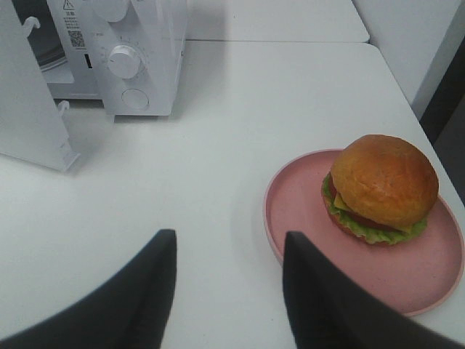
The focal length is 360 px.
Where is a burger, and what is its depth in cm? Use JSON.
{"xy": [380, 188], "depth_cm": 34.4}
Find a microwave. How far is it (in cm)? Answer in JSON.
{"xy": [112, 51], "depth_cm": 43.6}
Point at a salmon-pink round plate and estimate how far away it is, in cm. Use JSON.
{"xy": [412, 274], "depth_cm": 36.9}
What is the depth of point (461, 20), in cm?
48.3
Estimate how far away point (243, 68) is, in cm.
63.3
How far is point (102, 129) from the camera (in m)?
0.525
